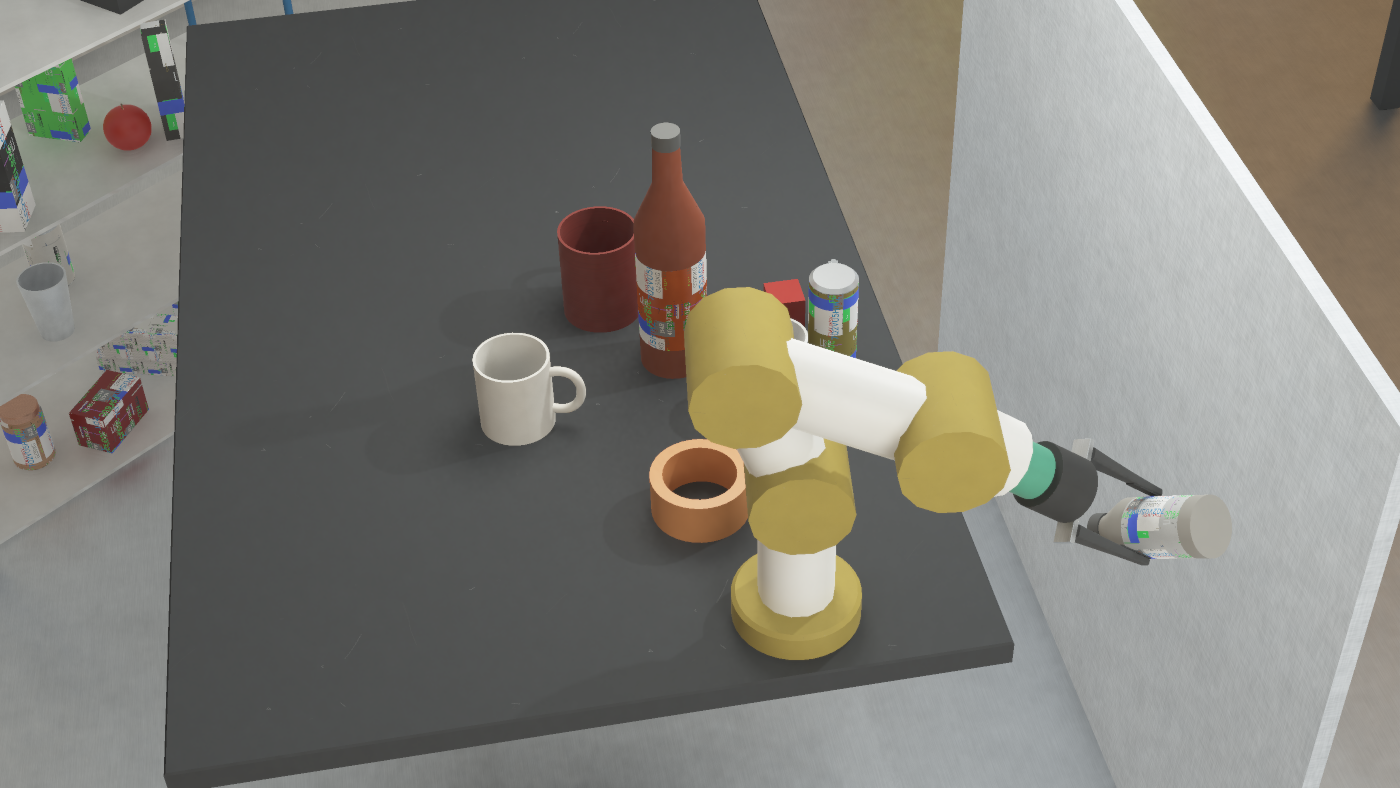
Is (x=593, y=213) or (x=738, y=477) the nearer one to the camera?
(x=738, y=477)

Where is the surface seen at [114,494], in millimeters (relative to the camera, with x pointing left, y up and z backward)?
(966, -166, -3238)

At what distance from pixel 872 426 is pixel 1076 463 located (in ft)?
0.695

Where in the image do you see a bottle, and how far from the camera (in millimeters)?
(1168,526), 1791 millimeters

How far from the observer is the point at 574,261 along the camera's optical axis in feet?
7.118

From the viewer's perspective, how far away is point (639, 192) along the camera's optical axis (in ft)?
7.971

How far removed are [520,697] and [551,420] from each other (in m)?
0.371

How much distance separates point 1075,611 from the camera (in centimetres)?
282.8

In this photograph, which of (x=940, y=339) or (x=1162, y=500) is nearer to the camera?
(x=1162, y=500)

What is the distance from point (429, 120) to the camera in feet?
8.402

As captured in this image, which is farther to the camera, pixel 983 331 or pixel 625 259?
pixel 983 331

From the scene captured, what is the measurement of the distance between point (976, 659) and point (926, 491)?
274mm

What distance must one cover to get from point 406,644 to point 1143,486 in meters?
0.714

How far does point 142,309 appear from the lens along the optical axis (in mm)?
3194

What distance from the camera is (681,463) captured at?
201.8 centimetres

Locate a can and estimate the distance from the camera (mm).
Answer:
(833,308), 2074 mm

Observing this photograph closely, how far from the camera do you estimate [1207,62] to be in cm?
414.4

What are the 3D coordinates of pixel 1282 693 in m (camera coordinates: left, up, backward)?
(-0.628, -0.323, -2.115)

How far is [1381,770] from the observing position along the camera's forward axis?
2.759 meters
